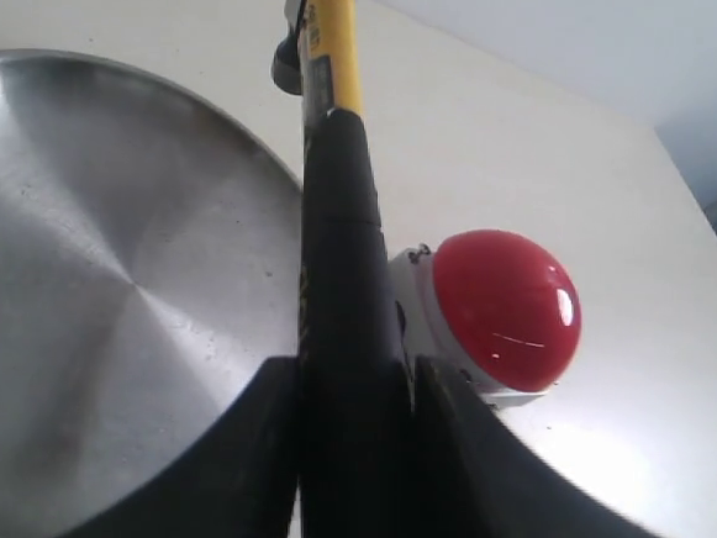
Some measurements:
Prompt: So how far away from us is pixel (516, 107) in this picture?
A: 39.8 cm
B: 26.1 cm
C: 60.8 cm
Response: C

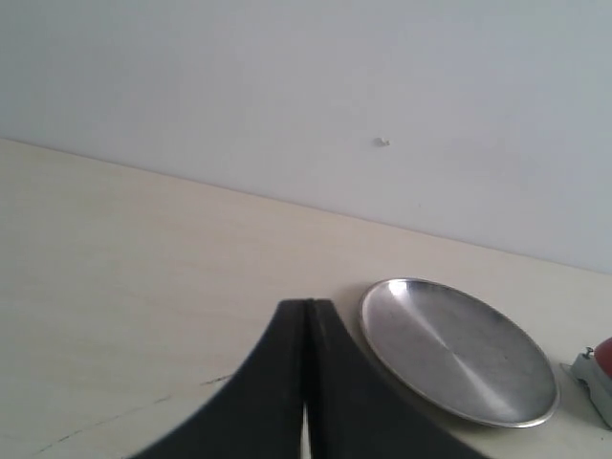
Prompt: So how far away from us is pixel (202, 214) in this picture?
A: 61.1 cm
B: 30.4 cm
Response: A

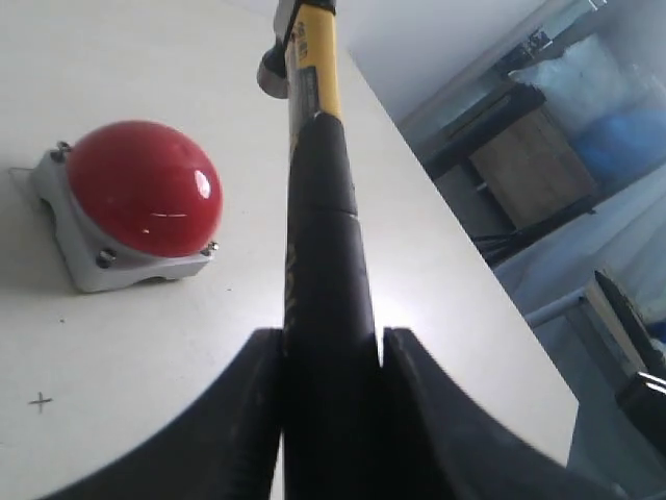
Prompt: So how far away from us is pixel (614, 232) in this picture?
A: 59.5 cm
B: 339.3 cm
C: 106.3 cm
D: 189.9 cm
Response: D

